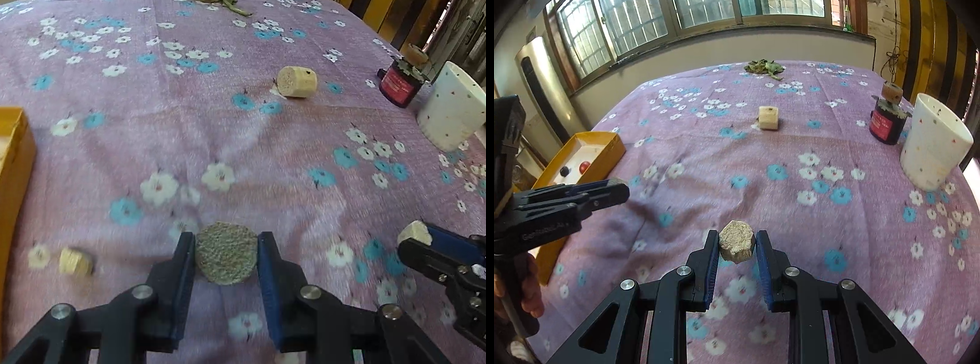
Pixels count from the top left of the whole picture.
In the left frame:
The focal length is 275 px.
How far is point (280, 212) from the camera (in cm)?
19.7
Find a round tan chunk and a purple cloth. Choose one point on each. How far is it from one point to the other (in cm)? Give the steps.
Round tan chunk: at (226, 253), depth ≈ 11.1 cm
Purple cloth: at (274, 139), depth ≈ 24.2 cm
Difference across the image ≈ 7.6 cm
Depth difference = 24.2 − 11.1 = 13.1 cm
Straight-line distance = √(difference across the image² + depth difference²) = √(7.6² + 13.1²) = 15.1 cm
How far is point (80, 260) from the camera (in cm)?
13.7
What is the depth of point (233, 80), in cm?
28.0
